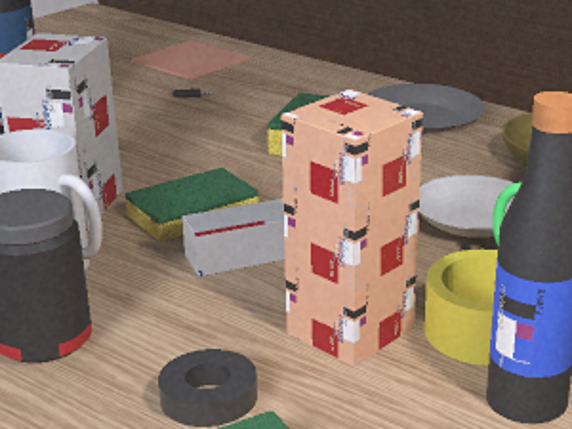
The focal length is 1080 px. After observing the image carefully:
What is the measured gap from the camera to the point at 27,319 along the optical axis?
809 millimetres

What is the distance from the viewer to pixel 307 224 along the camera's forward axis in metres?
0.795

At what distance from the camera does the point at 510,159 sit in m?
1.163

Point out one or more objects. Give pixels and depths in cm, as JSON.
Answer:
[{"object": "bowl", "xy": [462, 203], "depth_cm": 105.5}, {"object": "bottle", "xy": [540, 273], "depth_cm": 69.0}, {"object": "sponge", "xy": [185, 201], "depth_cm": 102.3}]

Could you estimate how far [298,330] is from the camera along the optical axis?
84.6cm

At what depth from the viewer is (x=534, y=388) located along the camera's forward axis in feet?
2.394

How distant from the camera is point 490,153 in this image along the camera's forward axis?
46.37 inches

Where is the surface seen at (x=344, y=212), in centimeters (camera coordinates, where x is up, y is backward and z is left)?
(0.1, -76.3, -4.2)

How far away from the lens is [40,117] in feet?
3.233

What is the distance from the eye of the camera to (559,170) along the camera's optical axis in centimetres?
67.3
